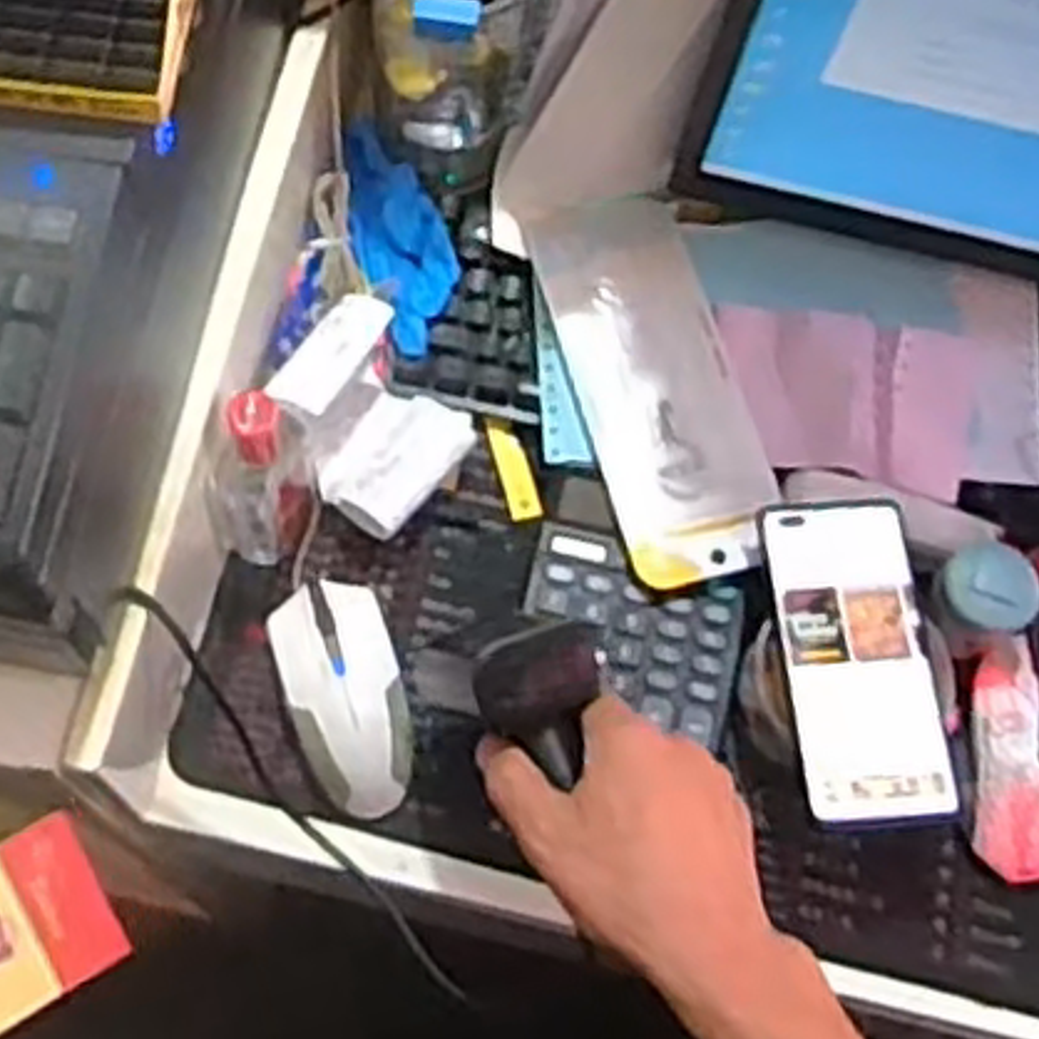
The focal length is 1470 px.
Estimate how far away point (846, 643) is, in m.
0.725
